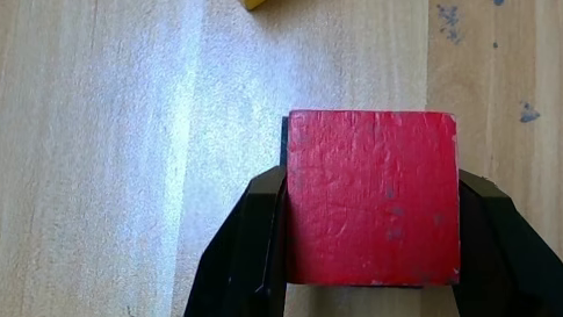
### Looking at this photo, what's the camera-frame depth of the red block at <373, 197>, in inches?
Looks like 4.3 inches.

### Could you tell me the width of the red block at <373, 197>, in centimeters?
Maybe 4.0 centimeters.

